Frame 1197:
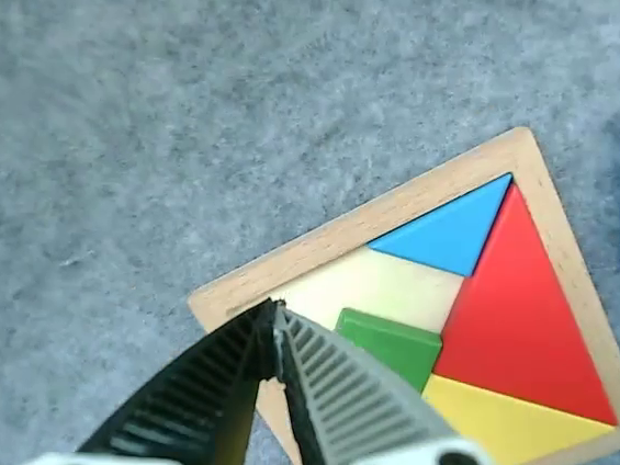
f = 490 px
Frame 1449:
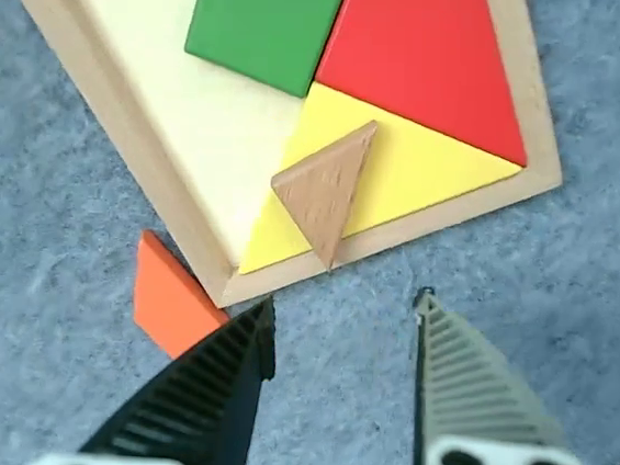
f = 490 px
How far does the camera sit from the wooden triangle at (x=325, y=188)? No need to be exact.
0.14 m

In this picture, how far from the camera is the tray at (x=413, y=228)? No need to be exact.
0.16 m

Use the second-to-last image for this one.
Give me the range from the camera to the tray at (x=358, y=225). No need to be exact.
0.16 m

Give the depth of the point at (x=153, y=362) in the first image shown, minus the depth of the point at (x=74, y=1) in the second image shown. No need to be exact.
0.05 m

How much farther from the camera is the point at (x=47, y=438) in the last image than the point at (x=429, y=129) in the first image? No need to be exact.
0.06 m

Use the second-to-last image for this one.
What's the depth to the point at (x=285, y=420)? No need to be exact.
0.18 m

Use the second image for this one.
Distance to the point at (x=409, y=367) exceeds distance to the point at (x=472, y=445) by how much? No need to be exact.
0.12 m

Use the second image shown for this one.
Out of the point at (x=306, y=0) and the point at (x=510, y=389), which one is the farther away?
The point at (x=306, y=0)

